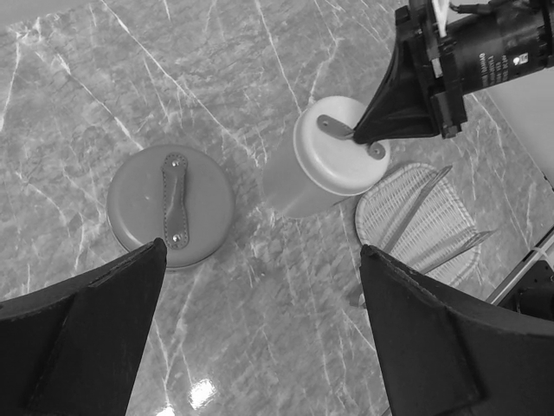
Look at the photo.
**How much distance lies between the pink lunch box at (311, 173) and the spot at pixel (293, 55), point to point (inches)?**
11.8 inches

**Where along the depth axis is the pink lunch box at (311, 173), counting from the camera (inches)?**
13.6 inches

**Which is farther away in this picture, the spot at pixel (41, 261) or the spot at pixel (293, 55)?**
The spot at pixel (293, 55)

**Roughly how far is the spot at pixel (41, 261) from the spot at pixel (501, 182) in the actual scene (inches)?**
29.4 inches

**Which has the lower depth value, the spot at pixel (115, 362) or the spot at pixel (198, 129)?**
The spot at pixel (115, 362)

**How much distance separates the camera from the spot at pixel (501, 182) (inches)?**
25.0 inches

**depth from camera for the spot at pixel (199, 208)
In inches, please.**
11.4 inches

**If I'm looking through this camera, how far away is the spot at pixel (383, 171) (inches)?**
14.1 inches

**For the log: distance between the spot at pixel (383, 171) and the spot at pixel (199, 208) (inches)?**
7.7 inches

